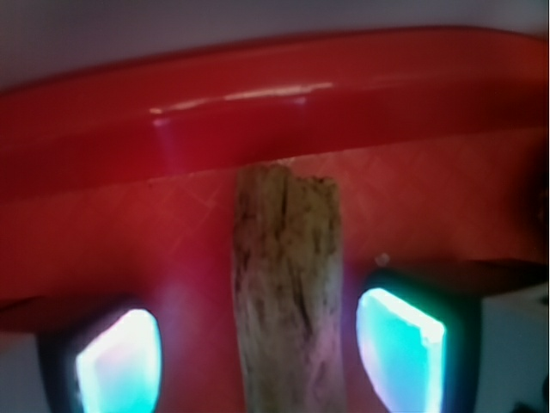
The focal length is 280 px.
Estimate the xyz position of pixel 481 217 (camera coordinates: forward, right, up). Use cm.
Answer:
(9.1, 7.4, -0.2)

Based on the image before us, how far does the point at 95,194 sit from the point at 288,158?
0.058 m

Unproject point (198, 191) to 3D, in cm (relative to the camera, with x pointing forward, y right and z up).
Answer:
(8.7, -1.9, 0.6)

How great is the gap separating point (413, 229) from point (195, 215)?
0.070 meters

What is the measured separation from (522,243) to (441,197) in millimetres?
36

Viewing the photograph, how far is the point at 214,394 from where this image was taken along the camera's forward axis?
8.8 centimetres

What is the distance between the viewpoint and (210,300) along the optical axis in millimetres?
85

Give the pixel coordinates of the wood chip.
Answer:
(287,300)

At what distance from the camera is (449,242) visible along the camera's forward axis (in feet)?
0.297

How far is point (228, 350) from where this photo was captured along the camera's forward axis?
8.6 cm

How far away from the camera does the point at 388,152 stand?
0.294 feet

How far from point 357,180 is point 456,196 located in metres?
0.035

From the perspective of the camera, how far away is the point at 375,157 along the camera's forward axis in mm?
90

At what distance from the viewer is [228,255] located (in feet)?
0.287

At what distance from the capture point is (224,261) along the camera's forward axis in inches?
3.44
